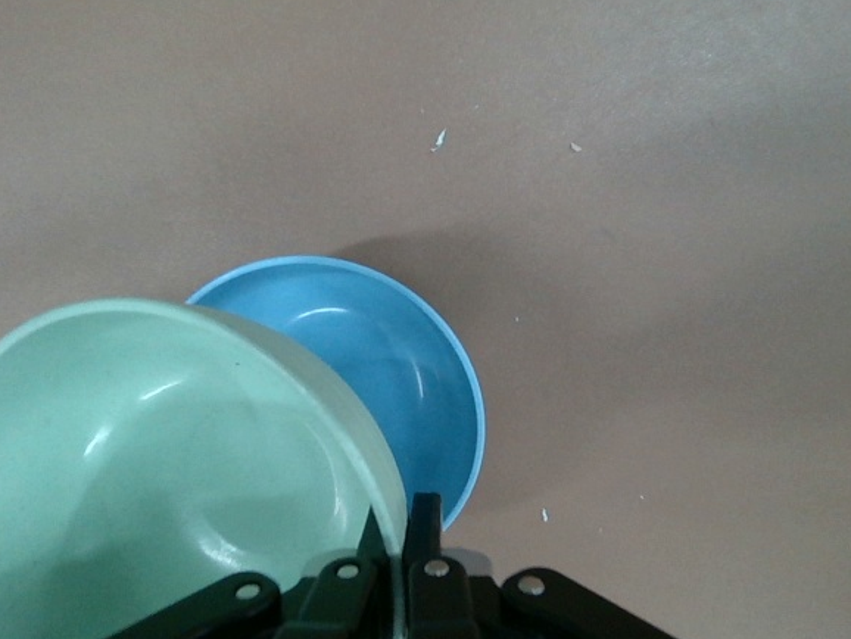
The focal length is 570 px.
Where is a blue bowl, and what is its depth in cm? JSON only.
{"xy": [359, 320], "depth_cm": 24.0}
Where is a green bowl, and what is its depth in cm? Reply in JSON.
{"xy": [164, 449], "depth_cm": 18.3}
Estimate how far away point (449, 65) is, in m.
0.24
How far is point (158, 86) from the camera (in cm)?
24.4
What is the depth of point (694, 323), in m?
0.26
